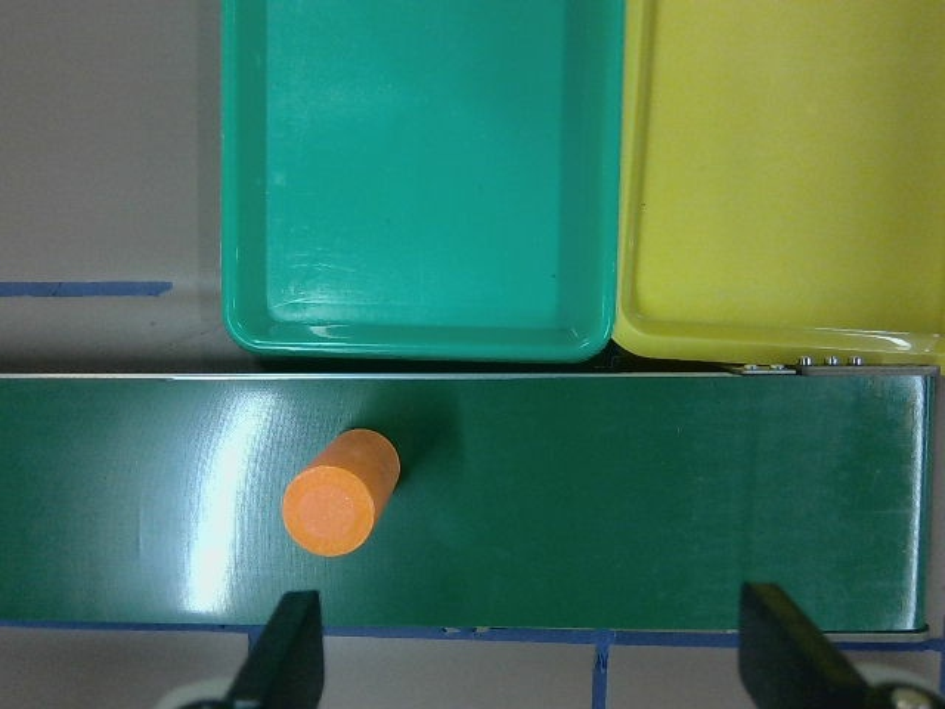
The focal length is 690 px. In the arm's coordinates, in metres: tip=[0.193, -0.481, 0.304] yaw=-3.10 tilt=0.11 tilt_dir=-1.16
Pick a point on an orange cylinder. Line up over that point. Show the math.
Orange cylinder: pixel (332, 502)
Spot straight below the gripper: (514, 450)
Error right in the picture ≈ -0.080 m
Error up in the picture ≈ -0.007 m
Picture right, in the arm's axes = (cos(yaw), sin(yaw)) = (cos(-3.10), sin(-3.10)) = (-0.999, -0.042)
Picture up, in the arm's axes = (-sin(yaw), cos(yaw)) = (0.042, -0.999)
Move = error right × picture right + error up × picture up = -0.080 × (-0.999, -0.042) + (-0.007) × (0.042, -0.999) = (0.080, 0.010) m
Goal = tip + move = (0.193, -0.481) + (0.080, 0.010) = (0.273, -0.471) m
Length of the move = √(0.080² + 0.010²) = 0.081 m
Lined up to begin with (within 0.02 m)? 0.081 ≥ 0.02, so no
